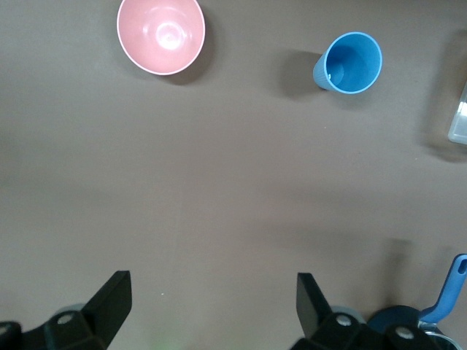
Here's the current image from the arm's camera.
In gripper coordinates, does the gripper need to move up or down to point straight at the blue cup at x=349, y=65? up
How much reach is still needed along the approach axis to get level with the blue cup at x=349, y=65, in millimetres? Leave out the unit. 334
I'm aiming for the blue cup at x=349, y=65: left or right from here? right
